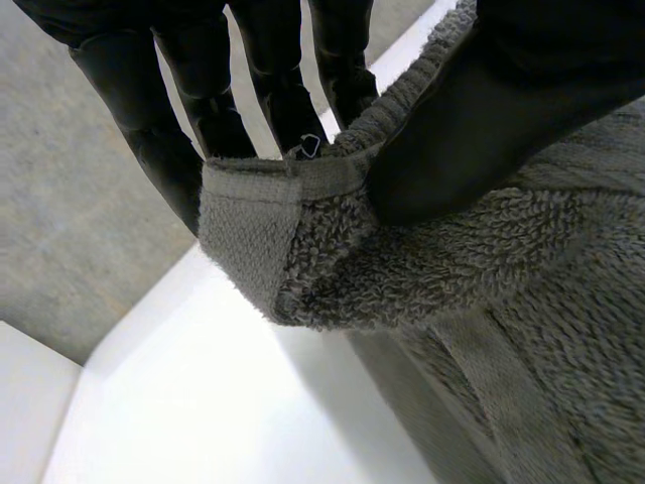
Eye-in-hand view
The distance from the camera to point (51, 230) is 47.8 cm.
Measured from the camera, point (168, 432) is 22.8 cm away.
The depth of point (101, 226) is 49.7 cm.
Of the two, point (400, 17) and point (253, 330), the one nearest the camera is point (253, 330).
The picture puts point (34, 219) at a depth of 46.9 cm.
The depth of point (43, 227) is 47.4 cm.
